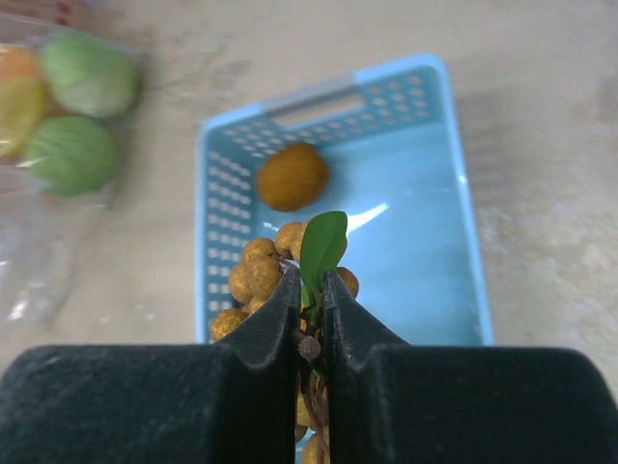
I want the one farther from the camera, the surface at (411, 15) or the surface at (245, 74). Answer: I'd go with the surface at (245, 74).
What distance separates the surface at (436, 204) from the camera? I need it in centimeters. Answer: It's roughly 32.1cm from the lens.
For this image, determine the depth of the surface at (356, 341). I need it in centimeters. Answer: Roughly 7.9cm from the viewpoint.
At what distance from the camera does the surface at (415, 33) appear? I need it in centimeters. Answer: Around 36.2cm.
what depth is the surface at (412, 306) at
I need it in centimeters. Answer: It's about 31.5cm away.
